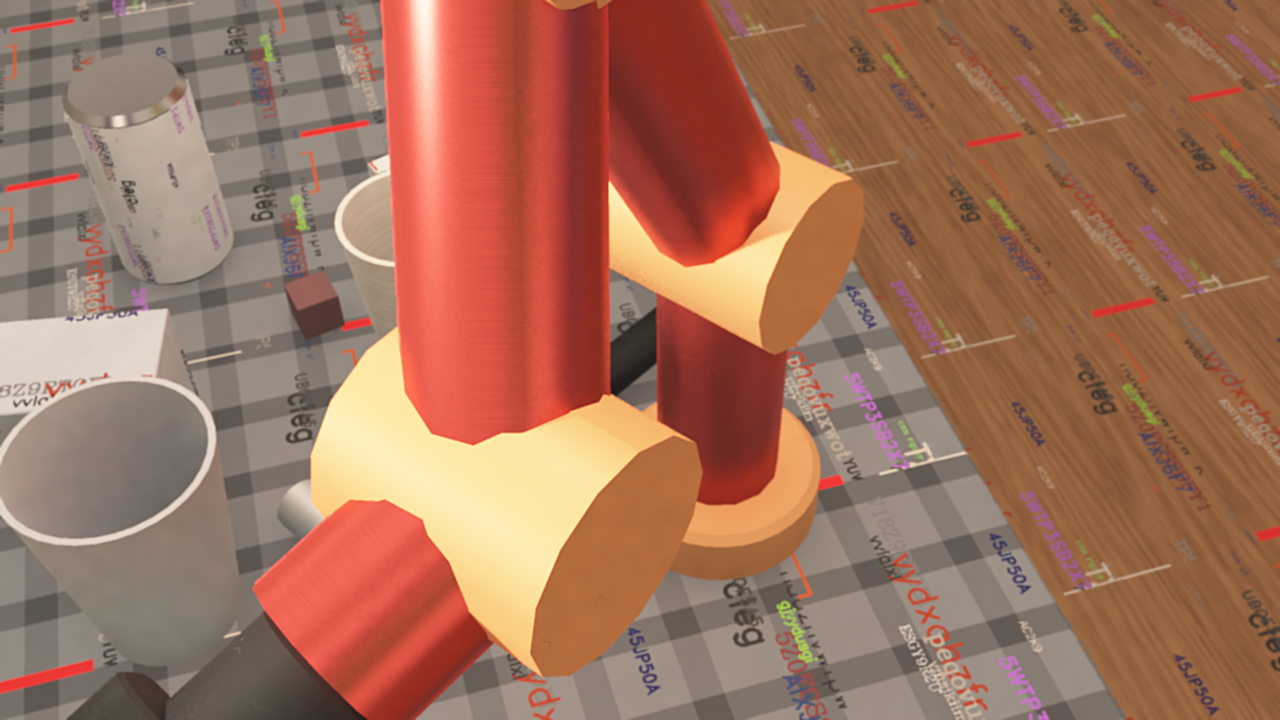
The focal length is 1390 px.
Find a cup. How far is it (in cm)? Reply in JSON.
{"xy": [118, 484], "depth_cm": 64.7}
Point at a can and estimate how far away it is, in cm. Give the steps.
Location: (149, 167)
Endpoints: (112, 56), (187, 281)
Size in the image = sqrt((187 - 112)^2 + (281 - 56)^2) = 237 px
Real size: about 13.3 cm
Distance from the camera = focal length * real size / size in the image = 1390 * 13.3 / 237 = 78.0 cm
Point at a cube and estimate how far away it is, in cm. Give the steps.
Location: (314, 305)
Endpoints: (305, 277), (325, 332)
Size in the image = sqrt((325 - 305)^2 + (332 - 277)^2) = 59 px
Real size: about 3.3 cm
Distance from the camera = focal length * real size / size in the image = 1390 * 3.3 / 59 = 77.7 cm
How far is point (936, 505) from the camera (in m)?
0.704
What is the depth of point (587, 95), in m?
0.356
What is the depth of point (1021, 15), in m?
2.141
